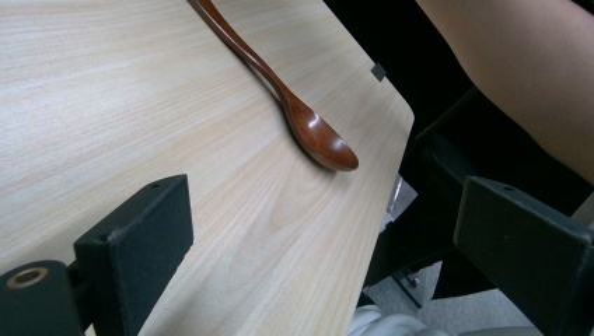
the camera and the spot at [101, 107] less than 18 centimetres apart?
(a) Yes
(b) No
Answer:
(a)
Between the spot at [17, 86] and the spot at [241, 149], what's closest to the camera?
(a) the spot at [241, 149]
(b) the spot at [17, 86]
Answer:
(b)
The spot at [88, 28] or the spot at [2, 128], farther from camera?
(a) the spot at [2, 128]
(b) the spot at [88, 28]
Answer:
(b)
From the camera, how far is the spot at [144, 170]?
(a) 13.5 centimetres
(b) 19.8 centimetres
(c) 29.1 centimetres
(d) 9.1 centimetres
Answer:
(a)
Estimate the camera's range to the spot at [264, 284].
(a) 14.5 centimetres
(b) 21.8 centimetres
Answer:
(a)
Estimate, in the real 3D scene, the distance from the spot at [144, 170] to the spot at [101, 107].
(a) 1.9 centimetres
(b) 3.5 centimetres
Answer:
(b)
